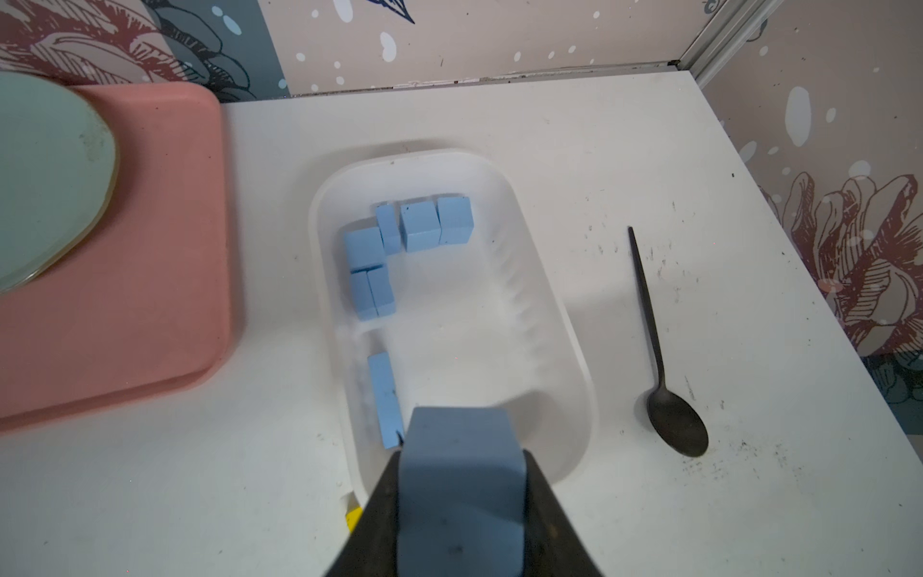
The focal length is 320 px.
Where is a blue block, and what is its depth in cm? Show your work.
Pixel: (463, 461)
Edge pixels: (398, 492), (525, 492)
Size in pixels = 525 - 398 = 127 px
Real size: about 3.0 cm
Depth = focal length * real size / size in pixels = 320 * 3.0 / 127 = 7.6 cm
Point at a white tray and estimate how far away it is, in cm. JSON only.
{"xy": [479, 341], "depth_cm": 28.4}
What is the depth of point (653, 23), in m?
0.426
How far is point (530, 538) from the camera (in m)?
0.075
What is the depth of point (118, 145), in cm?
28.4
